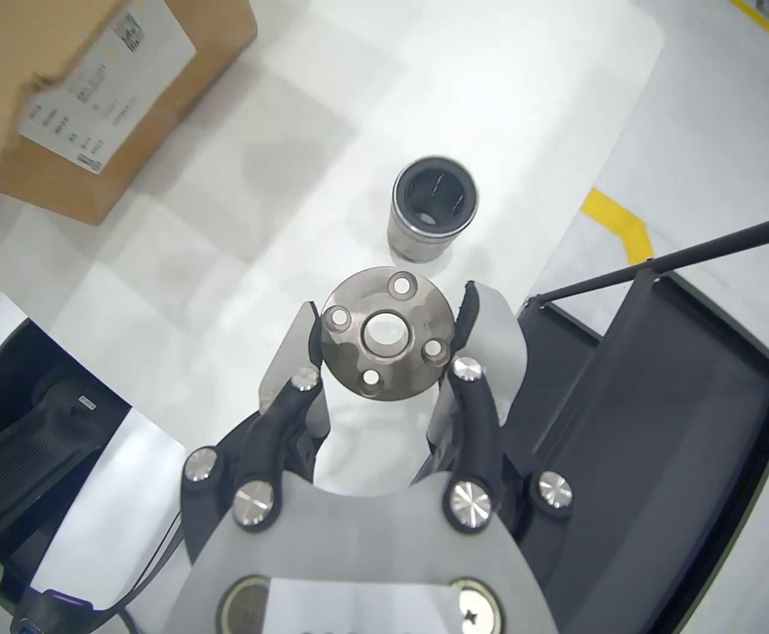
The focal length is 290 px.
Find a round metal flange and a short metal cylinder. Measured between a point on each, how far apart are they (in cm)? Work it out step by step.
Round metal flange: pixel (386, 334), depth: about 23.3 cm
Short metal cylinder: pixel (433, 211), depth: about 20.6 cm
Offset across the image: about 9.8 cm
Depth offset = 23.3 - 20.6 = 2.7 cm
Total distance = sqrt(offset across the image^2 + depth offset^2) = sqrt(9.8^2 + 2.7^2) = 10.2 cm
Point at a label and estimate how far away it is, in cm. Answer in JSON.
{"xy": [109, 90], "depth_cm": 18.2}
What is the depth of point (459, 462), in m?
0.065
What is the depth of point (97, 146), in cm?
19.9
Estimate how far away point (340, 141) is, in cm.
24.2
